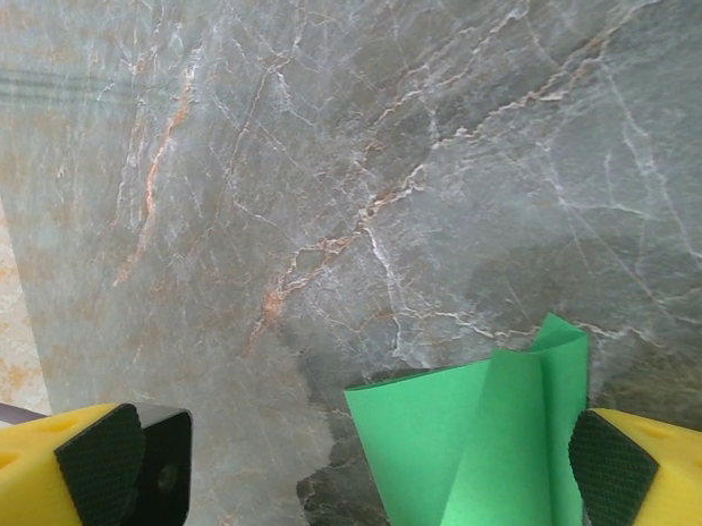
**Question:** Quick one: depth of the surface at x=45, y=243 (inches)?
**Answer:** 16.8 inches

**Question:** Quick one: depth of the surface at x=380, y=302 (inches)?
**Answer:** 5.3 inches

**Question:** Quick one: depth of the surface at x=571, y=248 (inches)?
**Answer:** 3.7 inches

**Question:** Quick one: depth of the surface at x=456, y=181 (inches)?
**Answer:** 4.3 inches

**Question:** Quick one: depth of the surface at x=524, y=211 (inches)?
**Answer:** 3.9 inches

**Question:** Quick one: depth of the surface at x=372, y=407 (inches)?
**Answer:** 5.5 inches

